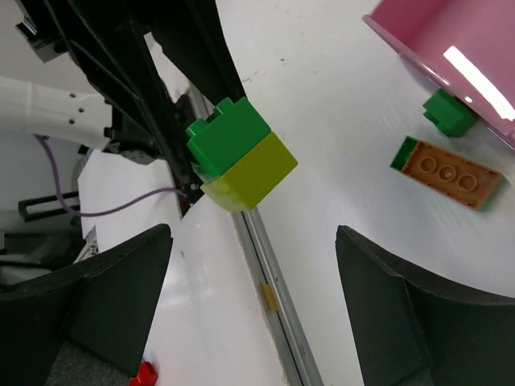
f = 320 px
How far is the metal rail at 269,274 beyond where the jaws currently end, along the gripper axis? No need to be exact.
Something like 10cm.
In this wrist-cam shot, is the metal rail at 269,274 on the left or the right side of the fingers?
Right, I think.
